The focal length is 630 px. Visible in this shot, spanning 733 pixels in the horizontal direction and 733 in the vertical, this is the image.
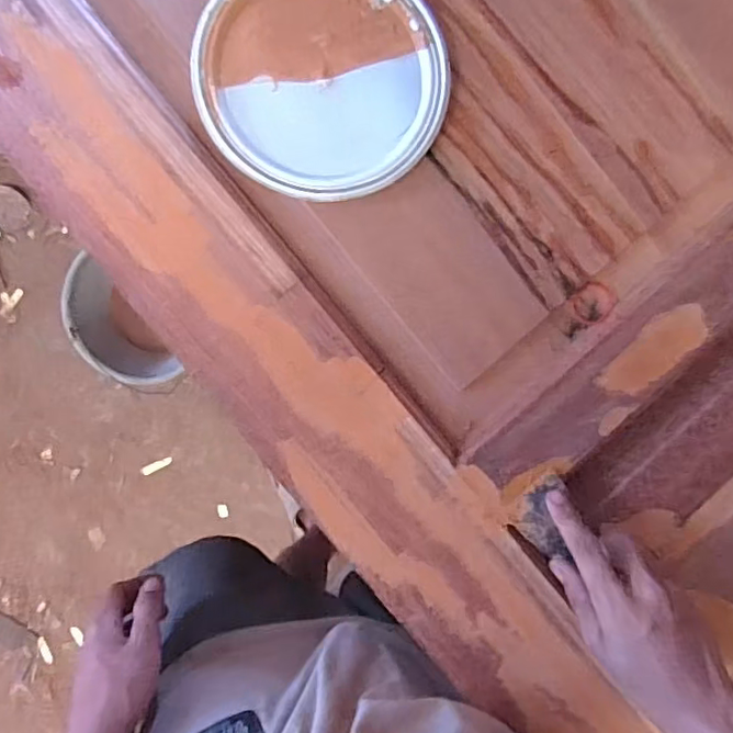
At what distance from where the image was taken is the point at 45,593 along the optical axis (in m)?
1.288

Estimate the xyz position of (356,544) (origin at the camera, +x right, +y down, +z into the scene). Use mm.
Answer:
(-7, 125, 453)

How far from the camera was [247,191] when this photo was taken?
44.1cm

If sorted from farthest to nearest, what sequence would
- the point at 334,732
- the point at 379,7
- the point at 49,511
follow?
the point at 49,511 → the point at 379,7 → the point at 334,732

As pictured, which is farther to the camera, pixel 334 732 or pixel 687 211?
pixel 687 211

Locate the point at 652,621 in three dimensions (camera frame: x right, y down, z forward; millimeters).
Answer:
(182, 161, 408)

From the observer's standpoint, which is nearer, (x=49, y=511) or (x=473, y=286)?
(x=473, y=286)

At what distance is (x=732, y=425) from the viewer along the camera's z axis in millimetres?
490

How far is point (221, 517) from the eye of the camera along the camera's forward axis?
1.319 m

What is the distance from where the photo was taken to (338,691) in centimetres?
43.9

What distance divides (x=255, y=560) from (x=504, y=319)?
0.423 meters

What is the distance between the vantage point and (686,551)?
485 mm

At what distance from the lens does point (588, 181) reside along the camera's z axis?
18.76 inches

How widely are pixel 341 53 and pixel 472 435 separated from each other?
29.5 centimetres

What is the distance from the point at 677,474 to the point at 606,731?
0.646ft

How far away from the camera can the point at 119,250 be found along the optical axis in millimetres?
432

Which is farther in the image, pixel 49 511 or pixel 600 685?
pixel 49 511

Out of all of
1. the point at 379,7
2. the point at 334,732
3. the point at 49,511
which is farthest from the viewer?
the point at 49,511

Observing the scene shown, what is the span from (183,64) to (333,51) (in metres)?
0.107

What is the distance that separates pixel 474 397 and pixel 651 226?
7.48 inches

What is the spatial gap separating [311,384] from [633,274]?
0.848 ft

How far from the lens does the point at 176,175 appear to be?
0.435m

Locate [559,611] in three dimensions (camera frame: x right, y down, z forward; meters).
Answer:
(0.141, 0.179, 0.469)
